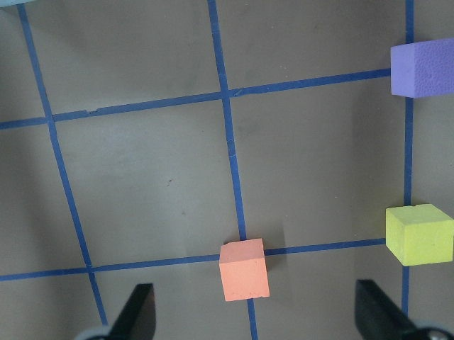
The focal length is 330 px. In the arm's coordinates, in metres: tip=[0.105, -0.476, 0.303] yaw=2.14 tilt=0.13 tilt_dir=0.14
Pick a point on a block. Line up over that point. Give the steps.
Block: at (242, 258)
Spot straight below the gripper: (249, 164)
Error right in the picture ~ -0.011 m
Error up in the picture ~ -0.120 m
Picture right, in the arm's axes = (cos(yaw), sin(yaw)) = (cos(2.14), sin(2.14)) = (-0.539, 0.842)
Picture up, in the arm's axes = (-sin(yaw), cos(yaw)) = (-0.842, -0.539)
Move = error right * picture right + error up * picture up = -0.011 * (-0.539, 0.842) + (-0.120) * (-0.842, -0.539) = (0.107, 0.055) m
Goal = tip + move = (0.105, -0.476) + (0.107, 0.055) = (0.212, -0.421) m
Length of the move = sqrt(0.107**2 + 0.055**2) = 0.120 m
Lined up before moving (within 0.02 m)? 0.120 >= 0.02, so no
